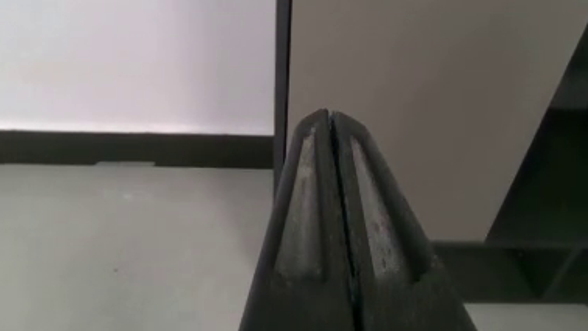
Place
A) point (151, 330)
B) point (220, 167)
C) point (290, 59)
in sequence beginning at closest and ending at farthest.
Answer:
point (290, 59), point (151, 330), point (220, 167)

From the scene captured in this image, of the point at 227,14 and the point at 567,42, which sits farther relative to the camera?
the point at 227,14

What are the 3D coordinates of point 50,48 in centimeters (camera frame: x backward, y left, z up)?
(-56.0, 27.1, 13.1)

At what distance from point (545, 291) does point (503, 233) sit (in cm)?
11.4

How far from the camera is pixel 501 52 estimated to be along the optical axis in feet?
1.099

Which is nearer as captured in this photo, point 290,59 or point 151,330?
point 290,59

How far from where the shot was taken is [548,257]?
539 millimetres

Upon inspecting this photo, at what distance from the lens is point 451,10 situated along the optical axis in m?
0.310

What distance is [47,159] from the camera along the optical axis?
2.171ft

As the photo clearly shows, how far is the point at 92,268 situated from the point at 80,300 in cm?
4.0

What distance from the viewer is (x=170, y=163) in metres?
0.675

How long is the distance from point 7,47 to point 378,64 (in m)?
0.439

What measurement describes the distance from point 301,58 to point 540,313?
0.425 m

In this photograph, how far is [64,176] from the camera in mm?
657

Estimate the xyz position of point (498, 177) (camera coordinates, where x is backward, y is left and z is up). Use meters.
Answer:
(-0.422, -0.171, -0.010)

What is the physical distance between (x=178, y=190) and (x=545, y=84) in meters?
0.449

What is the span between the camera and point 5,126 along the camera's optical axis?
0.631 meters

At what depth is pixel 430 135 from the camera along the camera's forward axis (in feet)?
1.254

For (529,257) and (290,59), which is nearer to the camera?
(290,59)

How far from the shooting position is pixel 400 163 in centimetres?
40.2

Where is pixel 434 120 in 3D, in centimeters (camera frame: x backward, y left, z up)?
(-37.3, -10.4, 3.3)

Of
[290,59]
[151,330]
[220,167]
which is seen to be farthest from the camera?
[220,167]

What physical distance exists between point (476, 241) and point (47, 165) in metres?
0.537
